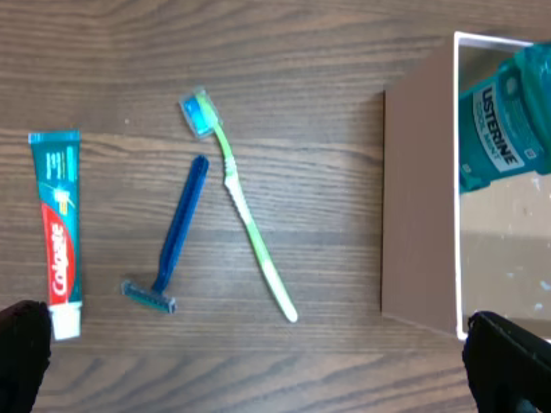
- From the viewpoint of someone looking back toward the camera, is the bottle at (536, 110) on their right or left?
= left
- If the picture were mirrored horizontally, on which side of the toothpaste tube would the bottle at (536, 110) show up, right or left?
= left
- With respect to the toothpaste tube, does a rightward slide of the gripper in the camera image move it toward it or away from it?
= away from it
